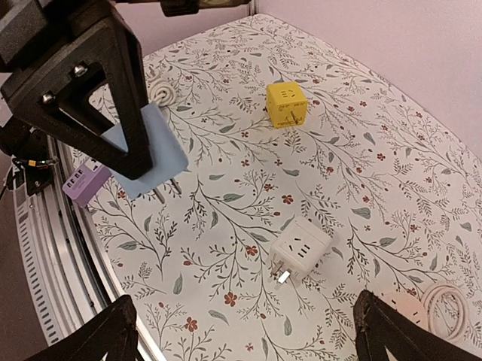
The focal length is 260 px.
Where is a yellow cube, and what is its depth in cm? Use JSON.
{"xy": [286, 104], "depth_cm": 41.4}
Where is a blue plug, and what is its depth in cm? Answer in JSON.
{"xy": [167, 154], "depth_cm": 13.8}
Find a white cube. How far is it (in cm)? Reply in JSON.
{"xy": [301, 250], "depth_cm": 28.7}
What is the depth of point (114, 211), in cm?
38.5
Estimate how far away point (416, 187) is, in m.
0.386
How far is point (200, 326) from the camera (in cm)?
29.4
